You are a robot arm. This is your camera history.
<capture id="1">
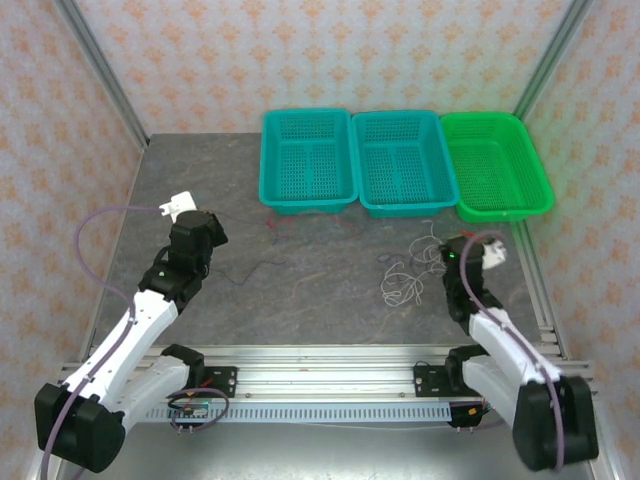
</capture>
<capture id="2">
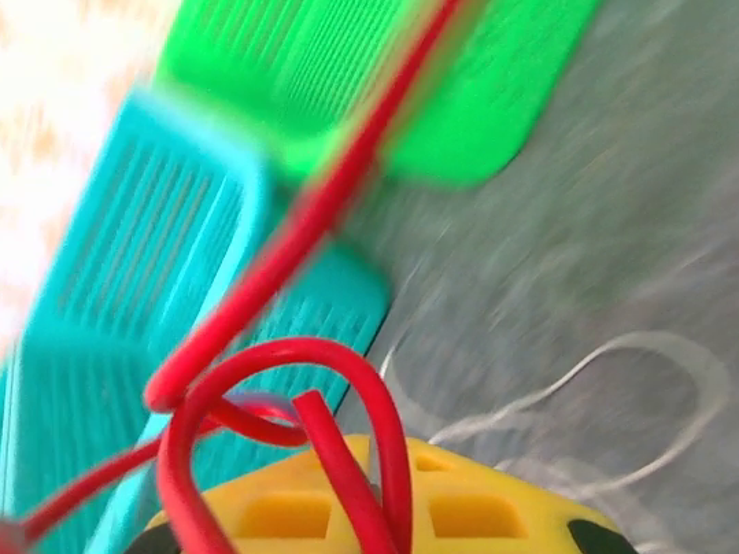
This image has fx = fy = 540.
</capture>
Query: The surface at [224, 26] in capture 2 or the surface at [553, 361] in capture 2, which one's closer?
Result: the surface at [553, 361] in capture 2
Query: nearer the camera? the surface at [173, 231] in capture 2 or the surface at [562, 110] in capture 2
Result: the surface at [562, 110] in capture 2
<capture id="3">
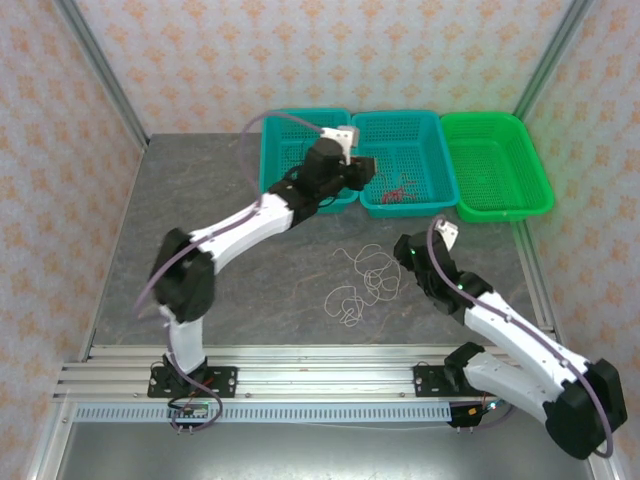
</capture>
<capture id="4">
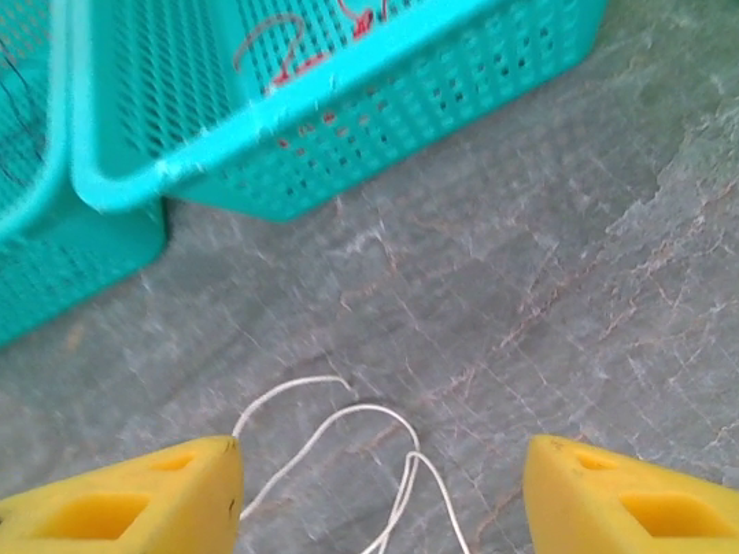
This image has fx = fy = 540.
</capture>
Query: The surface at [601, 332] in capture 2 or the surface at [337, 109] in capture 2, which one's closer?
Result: the surface at [601, 332] in capture 2
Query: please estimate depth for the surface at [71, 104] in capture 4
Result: approximately 9.5 inches
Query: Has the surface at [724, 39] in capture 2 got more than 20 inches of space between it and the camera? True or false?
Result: false
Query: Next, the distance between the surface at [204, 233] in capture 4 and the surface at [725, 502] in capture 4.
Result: approximately 12.0 inches
